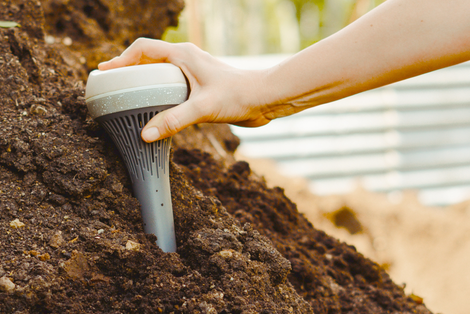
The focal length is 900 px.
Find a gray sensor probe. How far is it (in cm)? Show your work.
Location: (125, 128)
Edges: (127, 68), (165, 252)
Apparent size = sqrt((165 - 127)^2 + (252 - 68)^2) = 188 px
Actual size ≈ 18.0 cm
Distance from the camera = focal length * actual size / apparent size = 900 * 18.0 / 188 = 86.2 cm
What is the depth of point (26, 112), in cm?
95.6
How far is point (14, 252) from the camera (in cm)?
83.5
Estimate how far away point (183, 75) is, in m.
0.87
